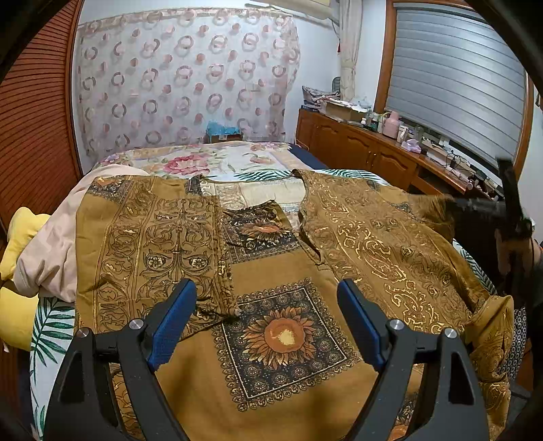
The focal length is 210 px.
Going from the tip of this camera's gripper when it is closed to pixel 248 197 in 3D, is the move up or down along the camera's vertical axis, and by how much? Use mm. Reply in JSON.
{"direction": "up", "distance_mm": 82}

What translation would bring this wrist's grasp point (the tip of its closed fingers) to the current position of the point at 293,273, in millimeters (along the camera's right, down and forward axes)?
(30, 12, 86)

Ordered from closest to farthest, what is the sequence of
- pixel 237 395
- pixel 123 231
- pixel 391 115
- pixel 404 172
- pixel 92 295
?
pixel 237 395, pixel 92 295, pixel 123 231, pixel 404 172, pixel 391 115

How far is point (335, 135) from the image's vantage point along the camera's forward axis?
5.727 feet

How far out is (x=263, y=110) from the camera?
199.9cm

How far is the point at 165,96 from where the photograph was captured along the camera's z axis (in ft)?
5.057

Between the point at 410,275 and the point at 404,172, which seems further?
the point at 404,172

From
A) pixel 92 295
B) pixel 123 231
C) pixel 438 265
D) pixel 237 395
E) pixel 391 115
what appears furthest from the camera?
pixel 391 115

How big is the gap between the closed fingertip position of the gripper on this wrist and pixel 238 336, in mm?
64

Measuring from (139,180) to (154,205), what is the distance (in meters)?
0.046

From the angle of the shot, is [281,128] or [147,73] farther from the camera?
[281,128]

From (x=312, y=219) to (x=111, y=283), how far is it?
10.29 inches

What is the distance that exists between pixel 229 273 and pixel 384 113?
2054mm

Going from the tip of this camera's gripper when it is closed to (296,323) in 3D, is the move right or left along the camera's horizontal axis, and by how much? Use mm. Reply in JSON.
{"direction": "right", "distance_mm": 28}

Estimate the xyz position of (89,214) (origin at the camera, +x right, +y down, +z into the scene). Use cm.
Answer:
(-19.6, -1.5, 17.3)

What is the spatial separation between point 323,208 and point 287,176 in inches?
4.57

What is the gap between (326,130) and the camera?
1.856 m

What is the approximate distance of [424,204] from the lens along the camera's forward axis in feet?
1.169

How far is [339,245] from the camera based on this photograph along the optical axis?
0.265 meters

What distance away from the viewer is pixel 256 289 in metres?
0.198

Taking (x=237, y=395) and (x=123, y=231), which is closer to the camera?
(x=237, y=395)

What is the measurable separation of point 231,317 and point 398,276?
21.3 cm

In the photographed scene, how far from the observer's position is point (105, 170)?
0.271 meters

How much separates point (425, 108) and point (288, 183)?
1.873 meters

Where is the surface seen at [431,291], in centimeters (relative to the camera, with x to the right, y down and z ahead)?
(22.9, 8.7, 21.2)

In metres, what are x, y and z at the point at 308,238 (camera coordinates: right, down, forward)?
(0.051, 0.012, 0.246)

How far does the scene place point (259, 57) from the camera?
5.300 ft
